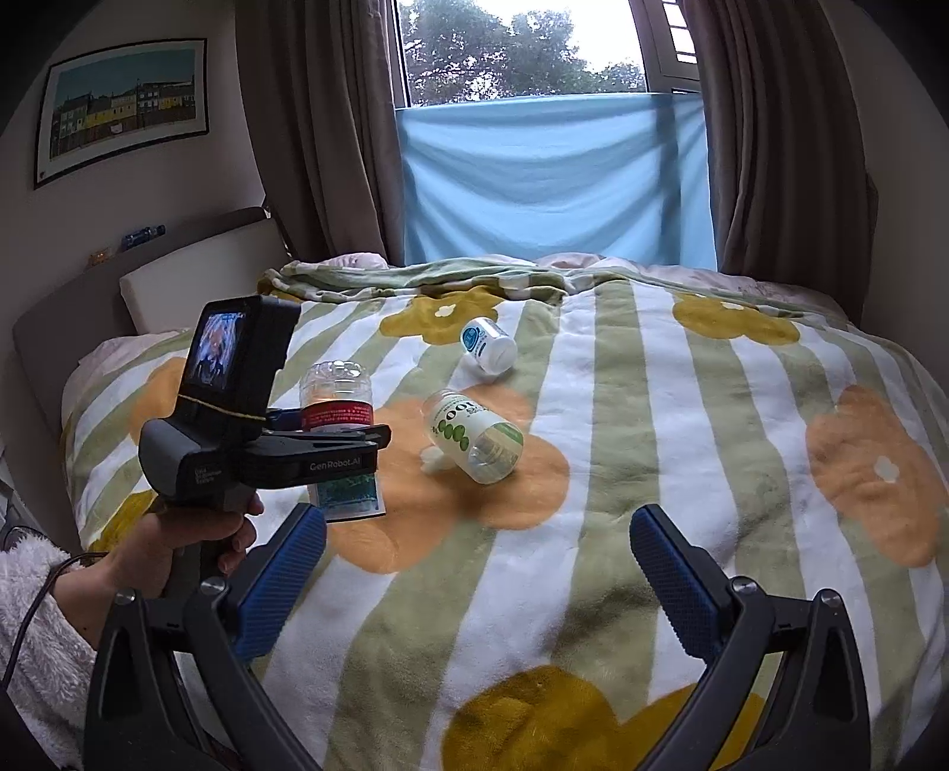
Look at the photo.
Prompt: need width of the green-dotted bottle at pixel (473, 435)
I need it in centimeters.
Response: 5.7

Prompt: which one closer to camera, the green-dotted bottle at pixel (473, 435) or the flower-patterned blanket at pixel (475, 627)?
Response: flower-patterned blanket

